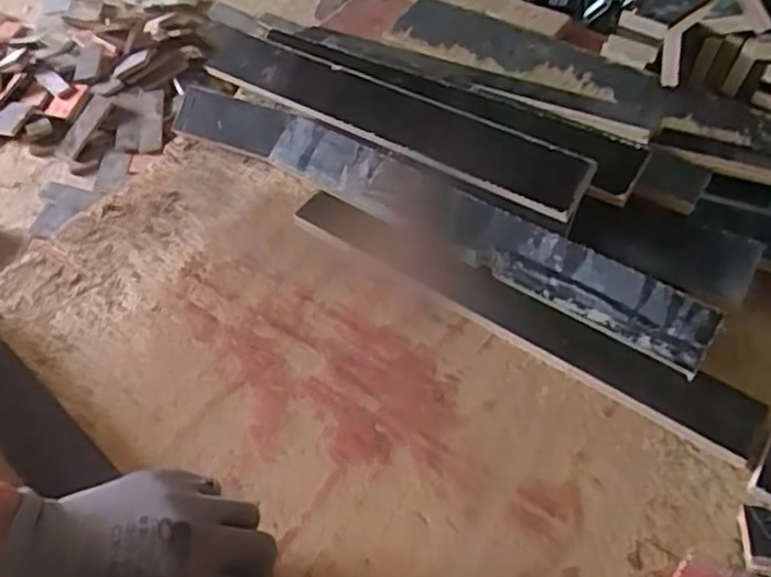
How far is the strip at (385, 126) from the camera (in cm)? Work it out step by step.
Opposite edges: (211, 55), (583, 194)
Actual size ~ 33.4 cm
Apparent size = sqrt((583 - 211)**2 + (194 - 55)**2) = 397 px
Focal length ~ 690 px
Depth = focal length * actual size / apparent size = 690 * 33.4 / 397 = 58.1 cm
